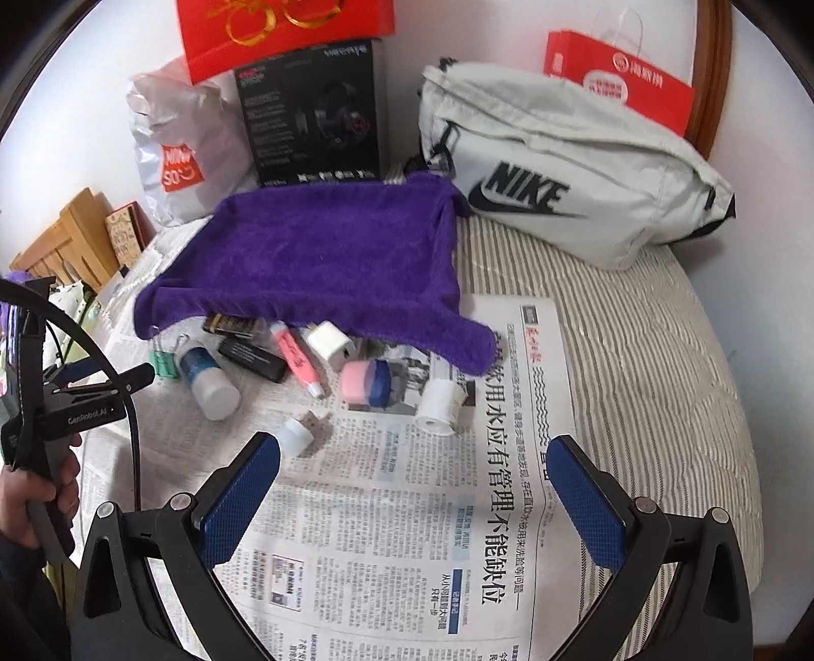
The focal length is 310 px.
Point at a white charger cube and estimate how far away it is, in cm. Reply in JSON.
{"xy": [330, 343], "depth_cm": 23.4}
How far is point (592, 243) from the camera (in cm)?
29.8
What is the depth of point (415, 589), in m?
0.15
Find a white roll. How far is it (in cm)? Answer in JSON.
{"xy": [440, 403], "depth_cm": 21.5}
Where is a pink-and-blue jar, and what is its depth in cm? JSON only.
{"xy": [366, 382], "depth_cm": 22.4}
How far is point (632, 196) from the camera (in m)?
0.23
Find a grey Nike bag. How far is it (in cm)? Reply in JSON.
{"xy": [570, 173], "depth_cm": 25.8}
